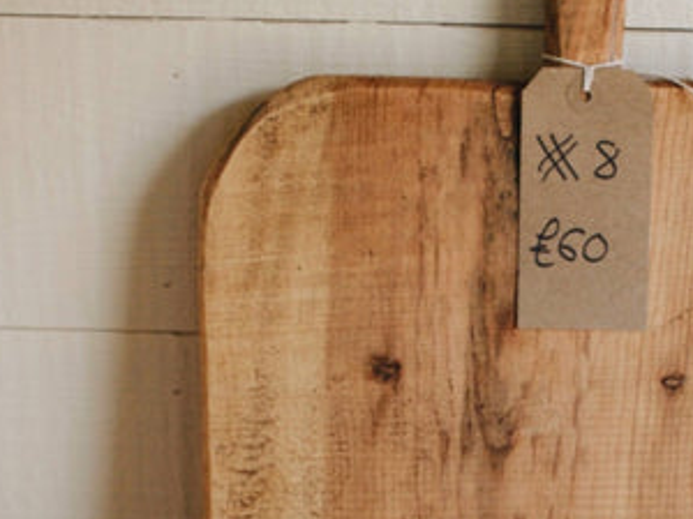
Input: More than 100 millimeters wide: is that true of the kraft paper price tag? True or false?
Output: false
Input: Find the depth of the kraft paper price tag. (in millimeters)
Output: 915 millimeters
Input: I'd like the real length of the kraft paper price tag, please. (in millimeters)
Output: 109 millimeters
